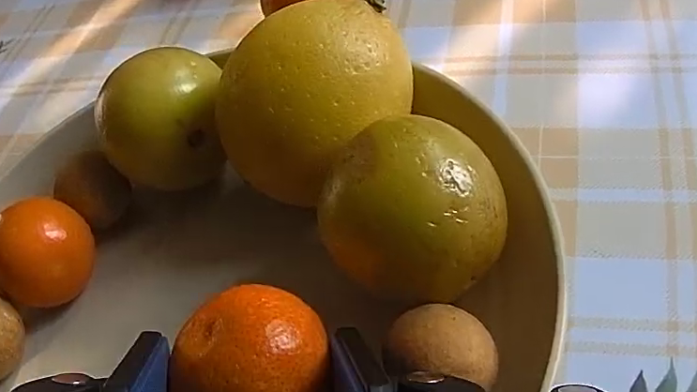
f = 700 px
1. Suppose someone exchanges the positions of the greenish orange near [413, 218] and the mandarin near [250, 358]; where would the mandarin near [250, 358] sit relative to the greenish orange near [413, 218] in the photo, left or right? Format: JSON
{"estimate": "right"}
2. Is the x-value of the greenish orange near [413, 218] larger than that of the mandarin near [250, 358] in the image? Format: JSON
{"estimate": "yes"}
